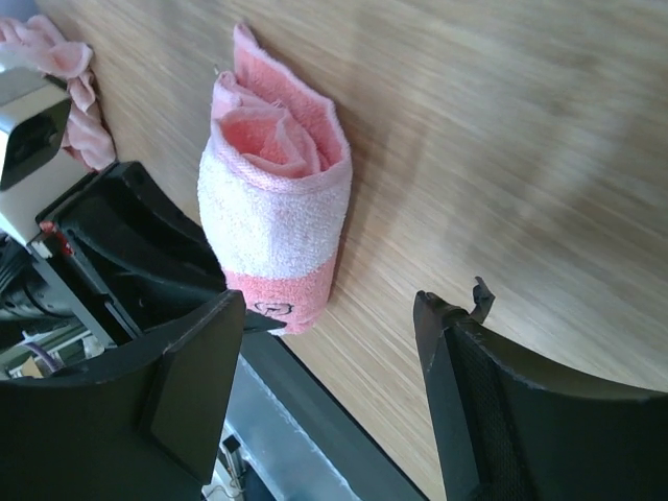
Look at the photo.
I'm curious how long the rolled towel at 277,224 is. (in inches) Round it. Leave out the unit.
5
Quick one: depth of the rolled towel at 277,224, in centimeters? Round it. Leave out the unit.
17
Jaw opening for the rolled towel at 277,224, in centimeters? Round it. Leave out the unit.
6
